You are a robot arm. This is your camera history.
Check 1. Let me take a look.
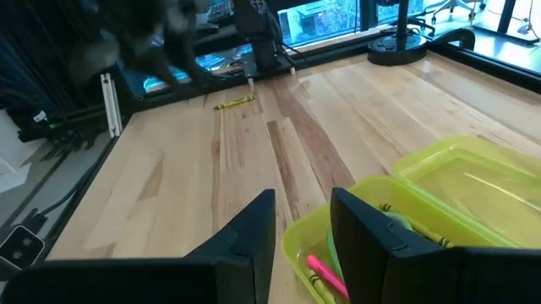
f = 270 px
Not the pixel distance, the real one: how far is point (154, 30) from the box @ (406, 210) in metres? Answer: 0.32 m
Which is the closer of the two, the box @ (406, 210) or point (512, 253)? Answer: point (512, 253)
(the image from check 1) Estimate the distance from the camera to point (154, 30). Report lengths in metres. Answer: 0.29 m
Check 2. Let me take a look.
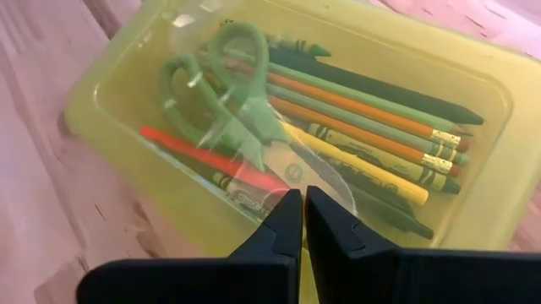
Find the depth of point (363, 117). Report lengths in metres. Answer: 0.15 m
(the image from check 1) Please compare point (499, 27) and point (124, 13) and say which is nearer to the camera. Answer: point (124, 13)
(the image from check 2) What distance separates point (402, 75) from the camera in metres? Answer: 0.16 m
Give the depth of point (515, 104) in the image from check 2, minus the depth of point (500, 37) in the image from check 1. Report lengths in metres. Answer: -2.46 m
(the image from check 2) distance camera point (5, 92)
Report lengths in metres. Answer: 0.19 m
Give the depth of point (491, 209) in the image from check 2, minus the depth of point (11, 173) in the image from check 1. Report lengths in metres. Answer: -2.24 m
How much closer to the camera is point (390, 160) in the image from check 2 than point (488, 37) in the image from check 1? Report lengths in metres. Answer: 2.53 m
